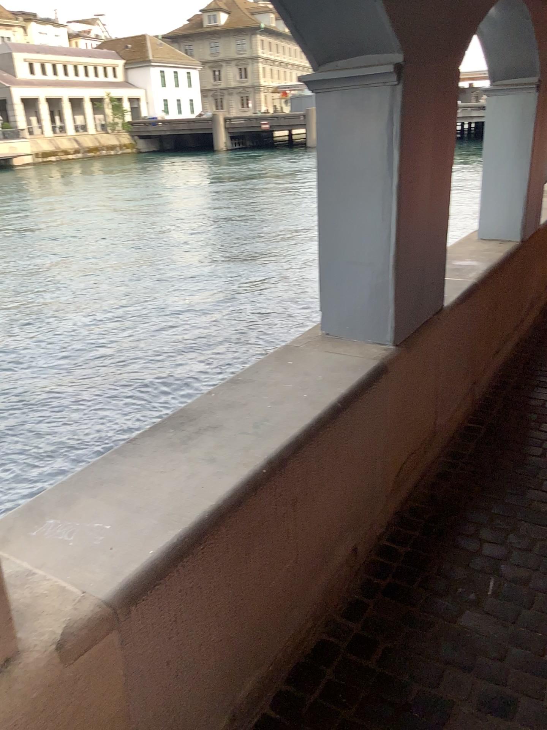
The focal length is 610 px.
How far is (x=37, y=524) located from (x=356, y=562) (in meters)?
1.14

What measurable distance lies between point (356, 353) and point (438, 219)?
61cm

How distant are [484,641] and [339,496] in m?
0.61

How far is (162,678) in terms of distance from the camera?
1.25 metres

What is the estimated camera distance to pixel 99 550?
1.24 metres

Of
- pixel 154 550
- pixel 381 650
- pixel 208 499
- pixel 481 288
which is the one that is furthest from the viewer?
pixel 481 288

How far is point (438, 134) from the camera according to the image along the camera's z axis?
2.14 meters

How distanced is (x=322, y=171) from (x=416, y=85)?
44 cm

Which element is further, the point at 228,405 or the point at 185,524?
the point at 228,405

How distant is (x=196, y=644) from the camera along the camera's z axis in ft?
4.37

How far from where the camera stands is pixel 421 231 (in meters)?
2.21

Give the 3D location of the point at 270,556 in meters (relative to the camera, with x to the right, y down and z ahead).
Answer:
(0.00, 0.51, 1.55)

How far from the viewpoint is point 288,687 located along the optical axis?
171 cm

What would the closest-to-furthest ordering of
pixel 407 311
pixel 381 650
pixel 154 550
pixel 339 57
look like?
1. pixel 154 550
2. pixel 381 650
3. pixel 339 57
4. pixel 407 311

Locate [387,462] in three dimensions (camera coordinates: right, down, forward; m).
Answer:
(0.41, 0.37, 2.17)

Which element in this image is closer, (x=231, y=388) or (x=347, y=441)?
(x=347, y=441)

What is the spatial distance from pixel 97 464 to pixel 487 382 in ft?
7.37

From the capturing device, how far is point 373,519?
2.15m

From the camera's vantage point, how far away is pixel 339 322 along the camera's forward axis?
2.37 meters

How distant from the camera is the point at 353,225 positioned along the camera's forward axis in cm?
222

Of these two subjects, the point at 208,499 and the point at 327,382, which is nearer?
the point at 208,499

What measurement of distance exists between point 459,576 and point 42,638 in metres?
1.50

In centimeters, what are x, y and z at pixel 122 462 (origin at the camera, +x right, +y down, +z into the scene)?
(-39, 28, 160)
